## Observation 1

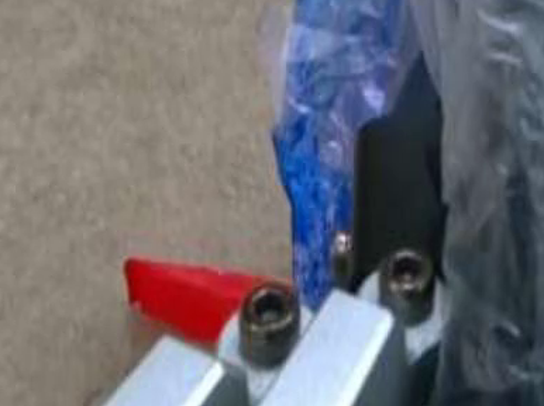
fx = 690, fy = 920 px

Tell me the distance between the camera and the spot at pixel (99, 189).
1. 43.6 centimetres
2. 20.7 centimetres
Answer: 1
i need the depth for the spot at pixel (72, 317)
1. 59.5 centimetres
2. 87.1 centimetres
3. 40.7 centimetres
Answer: 3
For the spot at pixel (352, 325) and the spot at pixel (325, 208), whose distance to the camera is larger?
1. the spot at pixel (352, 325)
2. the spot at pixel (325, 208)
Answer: 2
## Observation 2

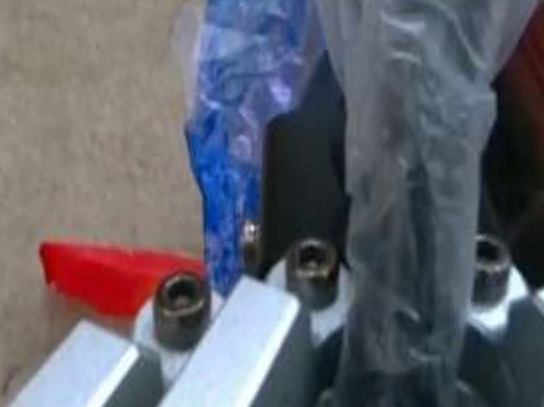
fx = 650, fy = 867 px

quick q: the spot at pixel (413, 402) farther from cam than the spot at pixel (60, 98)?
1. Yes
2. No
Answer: 2
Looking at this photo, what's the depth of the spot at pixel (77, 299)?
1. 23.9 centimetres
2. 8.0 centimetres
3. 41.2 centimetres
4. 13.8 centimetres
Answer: 3
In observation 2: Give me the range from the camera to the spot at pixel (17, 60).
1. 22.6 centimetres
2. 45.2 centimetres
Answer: 2
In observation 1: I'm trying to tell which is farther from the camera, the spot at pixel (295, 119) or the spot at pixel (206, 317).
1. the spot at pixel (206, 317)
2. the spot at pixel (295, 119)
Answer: 1
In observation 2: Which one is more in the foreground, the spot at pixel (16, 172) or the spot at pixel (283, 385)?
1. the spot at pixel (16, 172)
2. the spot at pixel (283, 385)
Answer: 2
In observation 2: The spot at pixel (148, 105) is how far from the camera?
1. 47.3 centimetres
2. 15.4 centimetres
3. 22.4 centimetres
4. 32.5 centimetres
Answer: 1
